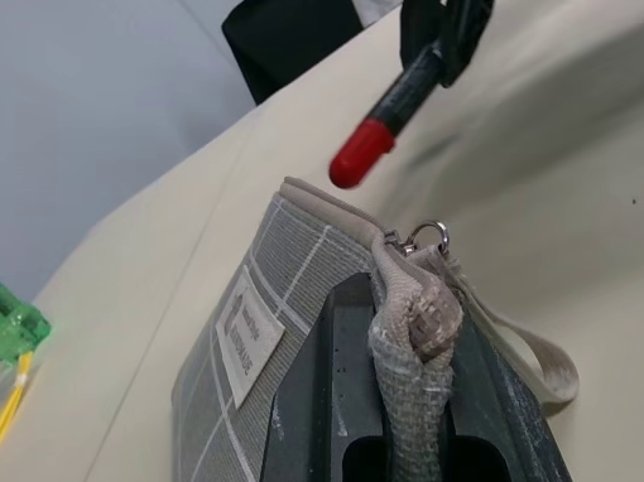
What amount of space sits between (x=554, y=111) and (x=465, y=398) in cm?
22.0

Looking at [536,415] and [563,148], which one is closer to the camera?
[536,415]

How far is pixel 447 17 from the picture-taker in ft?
0.740

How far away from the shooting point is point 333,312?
2.98 inches

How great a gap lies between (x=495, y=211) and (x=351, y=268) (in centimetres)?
12.4

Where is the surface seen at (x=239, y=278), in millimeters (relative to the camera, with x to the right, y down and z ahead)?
(-31, 14, 194)

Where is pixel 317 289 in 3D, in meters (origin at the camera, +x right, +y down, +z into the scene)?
(-0.001, 0.012, 0.126)

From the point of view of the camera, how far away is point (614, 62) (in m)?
0.241

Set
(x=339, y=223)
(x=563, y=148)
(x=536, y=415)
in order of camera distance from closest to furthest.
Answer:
(x=536, y=415) < (x=339, y=223) < (x=563, y=148)

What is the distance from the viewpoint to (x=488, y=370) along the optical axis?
0.217ft

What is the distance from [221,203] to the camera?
50.5 centimetres

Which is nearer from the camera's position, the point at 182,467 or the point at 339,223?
the point at 339,223

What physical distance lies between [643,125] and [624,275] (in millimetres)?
81

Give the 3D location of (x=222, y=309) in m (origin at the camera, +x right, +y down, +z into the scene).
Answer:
(-0.040, 0.028, 0.206)

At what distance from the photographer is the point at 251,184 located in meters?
0.482

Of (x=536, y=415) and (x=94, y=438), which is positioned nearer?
(x=536, y=415)

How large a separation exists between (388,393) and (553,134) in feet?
0.673

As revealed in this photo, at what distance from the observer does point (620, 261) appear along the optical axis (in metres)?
0.155

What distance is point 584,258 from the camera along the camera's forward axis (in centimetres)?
16.5

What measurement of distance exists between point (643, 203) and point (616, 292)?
0.040 metres

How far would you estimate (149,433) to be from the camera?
0.268 meters

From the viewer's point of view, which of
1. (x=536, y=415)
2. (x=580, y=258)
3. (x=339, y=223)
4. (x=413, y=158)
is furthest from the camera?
(x=413, y=158)

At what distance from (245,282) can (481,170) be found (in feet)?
0.428
